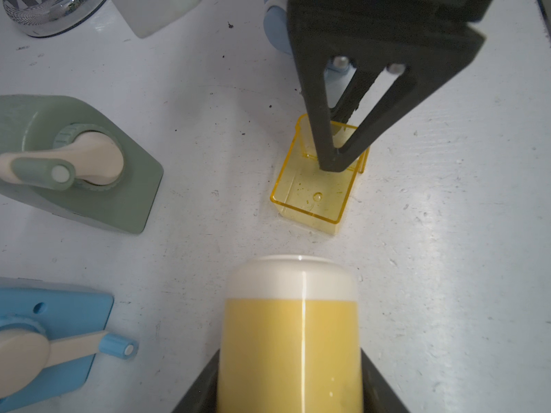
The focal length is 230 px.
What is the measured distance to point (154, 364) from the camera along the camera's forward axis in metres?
0.146

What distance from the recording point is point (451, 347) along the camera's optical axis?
12.2cm

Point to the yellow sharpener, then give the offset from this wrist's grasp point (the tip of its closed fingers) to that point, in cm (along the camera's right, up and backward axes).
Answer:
[291, 307], offset (0.4, 2.8, 2.5)

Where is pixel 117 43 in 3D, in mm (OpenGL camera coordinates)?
(-175, 168, -270)

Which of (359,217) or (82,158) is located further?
(359,217)

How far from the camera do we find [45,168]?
9.2 cm

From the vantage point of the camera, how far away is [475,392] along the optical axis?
11.4 centimetres

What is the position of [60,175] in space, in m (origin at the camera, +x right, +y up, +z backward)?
(-0.087, 0.011, -0.095)

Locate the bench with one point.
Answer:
[446,251]

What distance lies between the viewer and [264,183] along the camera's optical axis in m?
0.175

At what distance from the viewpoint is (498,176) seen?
0.149 m

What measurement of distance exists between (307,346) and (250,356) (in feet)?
0.055

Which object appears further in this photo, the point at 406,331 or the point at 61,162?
the point at 406,331

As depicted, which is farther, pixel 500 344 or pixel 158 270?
pixel 158 270

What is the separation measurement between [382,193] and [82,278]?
0.231 m

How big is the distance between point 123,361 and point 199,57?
0.250 metres

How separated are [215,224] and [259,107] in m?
0.101

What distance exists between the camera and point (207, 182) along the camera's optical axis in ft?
0.607

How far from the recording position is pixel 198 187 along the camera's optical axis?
185 mm
